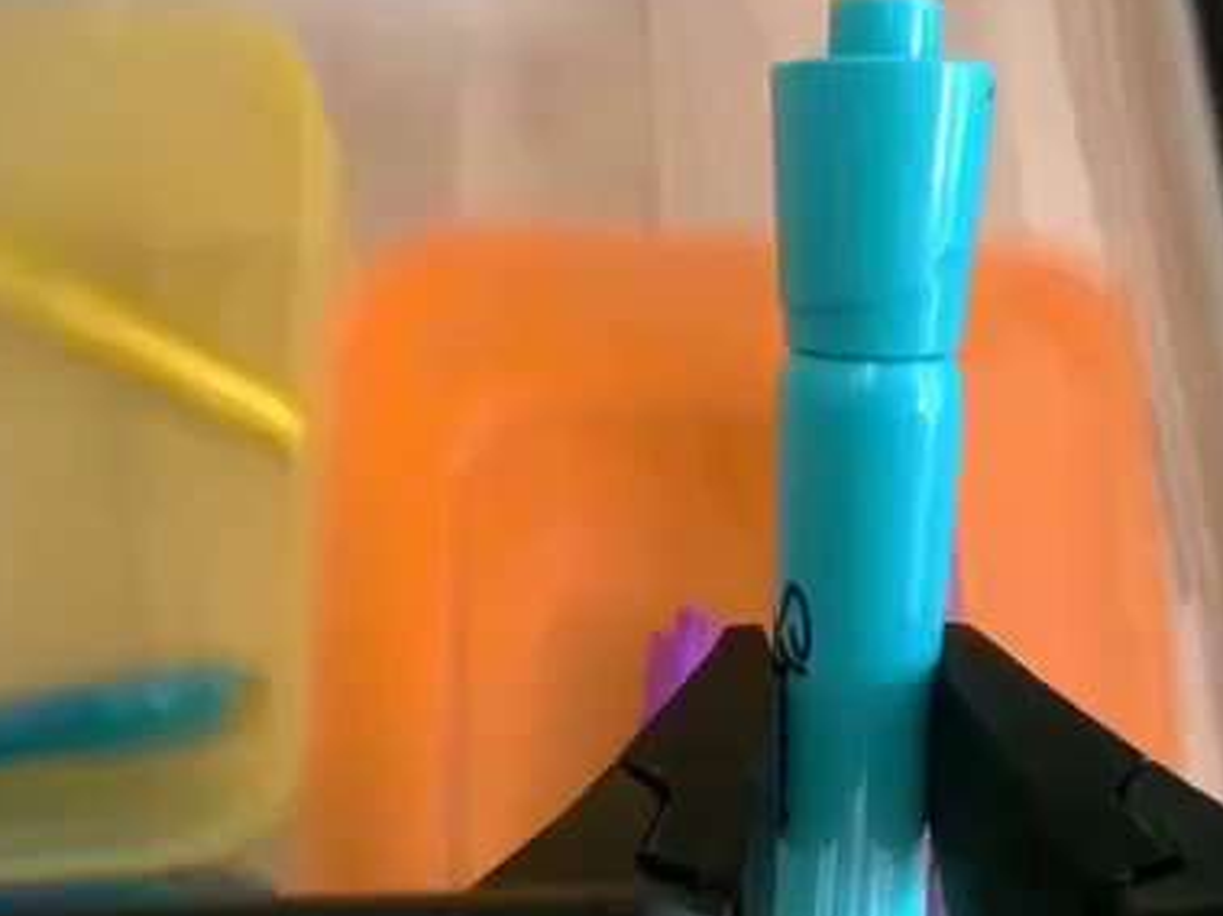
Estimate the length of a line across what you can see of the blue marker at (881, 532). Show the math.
Actual span ≈ 1.4 cm
Edge pixels: (782, 532), (954, 532)
Span in pixels = 954 - 782 = 172 px
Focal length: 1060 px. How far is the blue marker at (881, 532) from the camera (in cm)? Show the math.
Distance = focal length * actual span / span in pixels = 1060 * 1.4 / 172 = 8.6 cm
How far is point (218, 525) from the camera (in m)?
0.209
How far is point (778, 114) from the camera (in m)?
0.083
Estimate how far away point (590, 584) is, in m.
0.216
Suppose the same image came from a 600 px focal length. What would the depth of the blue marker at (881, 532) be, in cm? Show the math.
Distance = focal length * actual span / span in pixels = 600 * 1.4 / 172 = 4.9 cm
